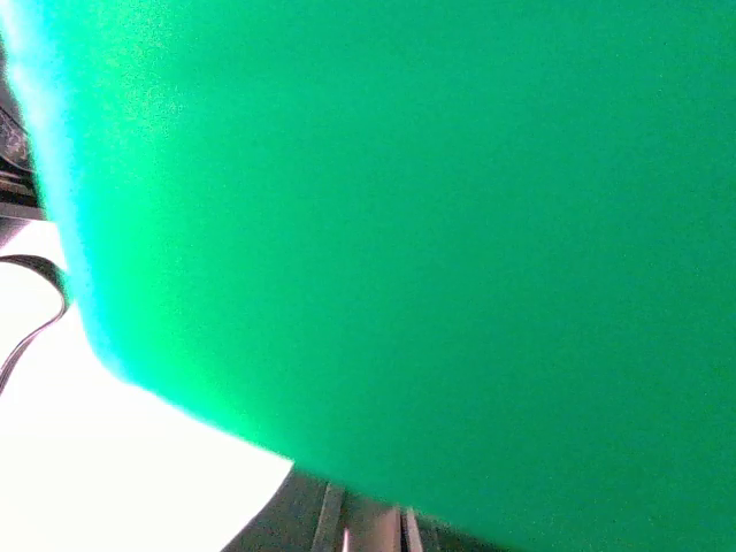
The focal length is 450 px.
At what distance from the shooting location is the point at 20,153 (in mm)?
131

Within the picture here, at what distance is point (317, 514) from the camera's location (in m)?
0.057

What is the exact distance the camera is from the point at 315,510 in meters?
0.057
